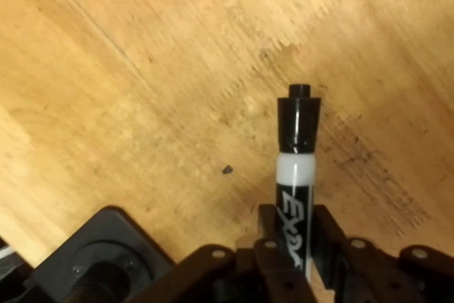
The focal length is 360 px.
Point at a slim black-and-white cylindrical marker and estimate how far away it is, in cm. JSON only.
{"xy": [298, 107], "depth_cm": 15.5}
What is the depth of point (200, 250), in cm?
12.2
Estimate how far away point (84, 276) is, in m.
0.22
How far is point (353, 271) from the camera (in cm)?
11.1
